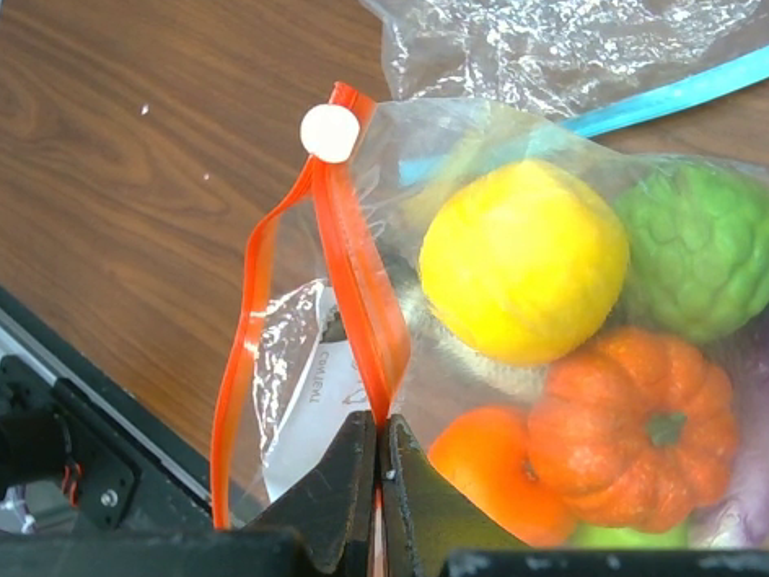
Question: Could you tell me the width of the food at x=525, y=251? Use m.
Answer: 0.072 m

